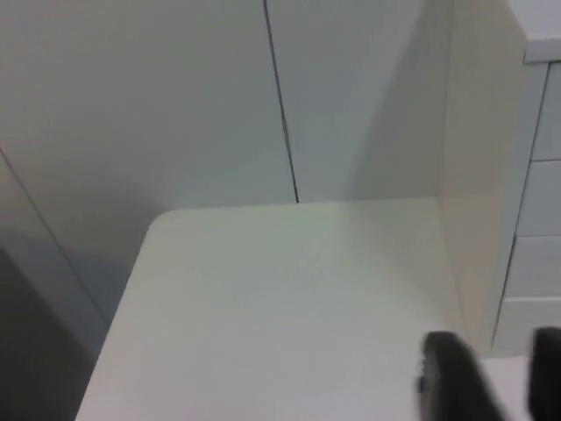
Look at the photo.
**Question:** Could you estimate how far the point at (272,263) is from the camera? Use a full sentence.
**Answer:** Looking through the camera, the point at (272,263) is about 69.3 centimeters away.

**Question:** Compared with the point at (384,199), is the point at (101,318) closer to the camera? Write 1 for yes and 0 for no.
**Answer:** 0

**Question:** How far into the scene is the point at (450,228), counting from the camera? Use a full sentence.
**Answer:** In this image, the depth of the point at (450,228) is roughly 64.5 centimeters.

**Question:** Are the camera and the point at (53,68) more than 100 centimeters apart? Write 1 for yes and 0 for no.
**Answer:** 0

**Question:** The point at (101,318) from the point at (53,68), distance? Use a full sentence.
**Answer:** As the crow flies, the point at (101,318) to the point at (53,68) is 51.3 centimeters.

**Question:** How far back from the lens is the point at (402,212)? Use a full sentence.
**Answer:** The picture puts the point at (402,212) at a depth of 73.3 centimeters.

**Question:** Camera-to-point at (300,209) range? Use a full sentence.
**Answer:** The scene depth at the point at (300,209) is 76.7 centimeters.

